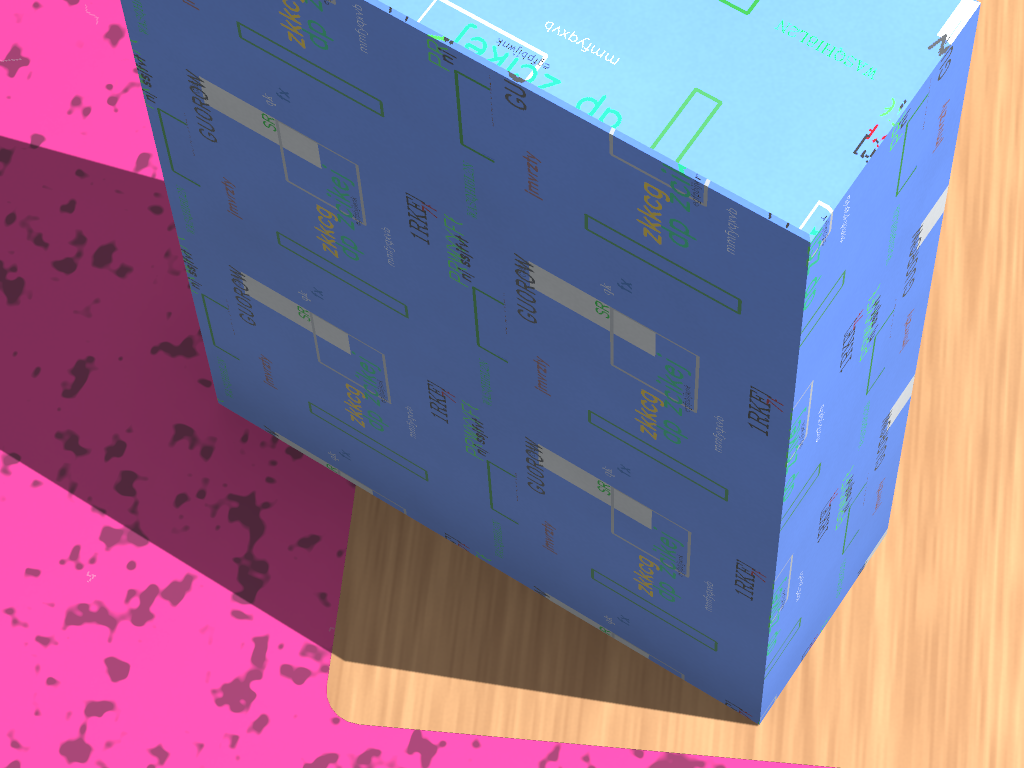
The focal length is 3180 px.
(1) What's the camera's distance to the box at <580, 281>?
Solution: The box at <580, 281> sits about 566 millimetres away.
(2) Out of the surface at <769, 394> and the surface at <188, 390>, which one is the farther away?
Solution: The surface at <188, 390> is farther.
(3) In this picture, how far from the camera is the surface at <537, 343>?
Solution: I'd say 599 millimetres.
